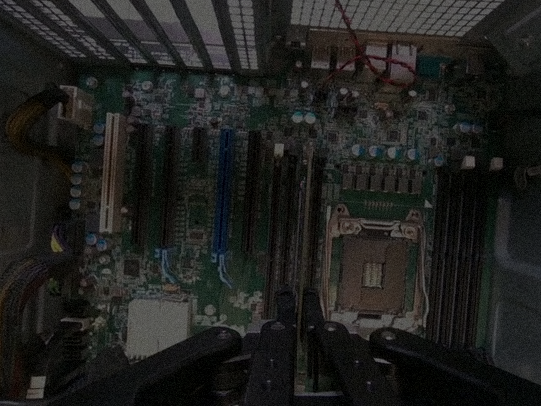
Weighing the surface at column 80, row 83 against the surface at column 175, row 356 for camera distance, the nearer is the surface at column 175, row 356.
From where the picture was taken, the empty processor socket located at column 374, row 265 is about 25.0 centimetres away.
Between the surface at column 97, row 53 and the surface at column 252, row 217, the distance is 15.6 centimetres.
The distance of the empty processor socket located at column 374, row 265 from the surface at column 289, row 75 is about 15.7 centimetres.
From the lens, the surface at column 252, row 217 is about 24.3 centimetres away.
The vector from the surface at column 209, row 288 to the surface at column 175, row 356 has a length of 16.6 centimetres.
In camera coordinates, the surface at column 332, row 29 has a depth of 21.2 centimetres.
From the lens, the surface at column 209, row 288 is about 25.2 centimetres away.
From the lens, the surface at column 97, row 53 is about 22.7 centimetres away.
